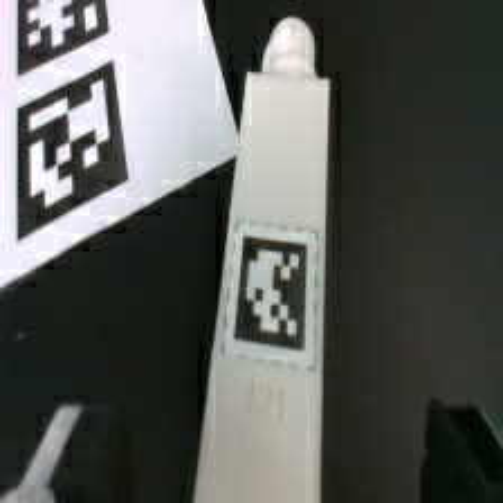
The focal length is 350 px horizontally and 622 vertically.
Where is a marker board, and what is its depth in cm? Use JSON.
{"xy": [90, 135], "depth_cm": 16.9}
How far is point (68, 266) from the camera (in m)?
0.15
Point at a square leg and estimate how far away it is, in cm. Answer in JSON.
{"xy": [281, 180], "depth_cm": 11.6}
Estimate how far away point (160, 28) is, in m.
0.19
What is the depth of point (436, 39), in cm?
17.6
